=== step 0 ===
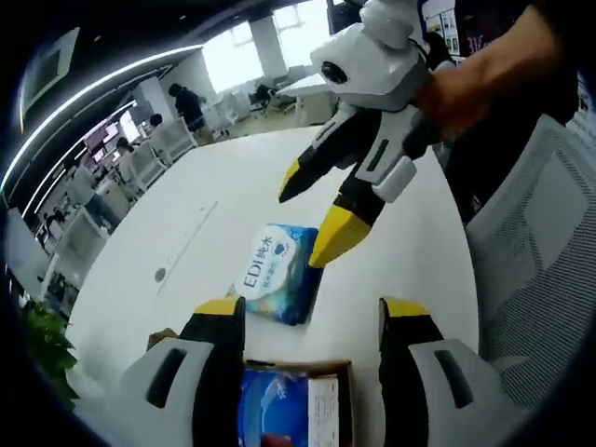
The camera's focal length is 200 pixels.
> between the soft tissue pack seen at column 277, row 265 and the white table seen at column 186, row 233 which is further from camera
the white table
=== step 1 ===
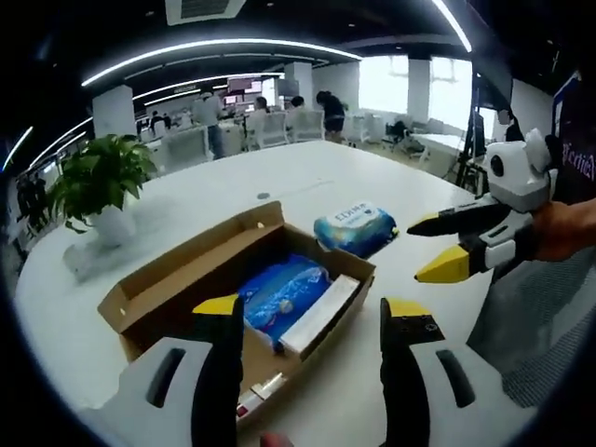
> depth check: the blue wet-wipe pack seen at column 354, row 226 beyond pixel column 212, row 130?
no
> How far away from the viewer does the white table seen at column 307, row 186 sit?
0.626 meters
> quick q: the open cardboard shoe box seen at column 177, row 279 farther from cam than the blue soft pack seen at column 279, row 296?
yes
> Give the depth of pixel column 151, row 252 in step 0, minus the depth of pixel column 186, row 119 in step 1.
-3.705 meters
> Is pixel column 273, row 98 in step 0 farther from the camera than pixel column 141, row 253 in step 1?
yes
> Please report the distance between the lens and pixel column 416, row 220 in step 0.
0.316 meters
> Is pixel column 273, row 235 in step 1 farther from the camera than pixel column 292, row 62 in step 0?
no
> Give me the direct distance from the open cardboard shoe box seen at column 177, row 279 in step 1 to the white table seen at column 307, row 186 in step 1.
0.464 meters
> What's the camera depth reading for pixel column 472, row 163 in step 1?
0.628 meters
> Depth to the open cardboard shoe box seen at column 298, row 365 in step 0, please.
0.133 meters
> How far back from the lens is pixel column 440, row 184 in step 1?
0.662 meters
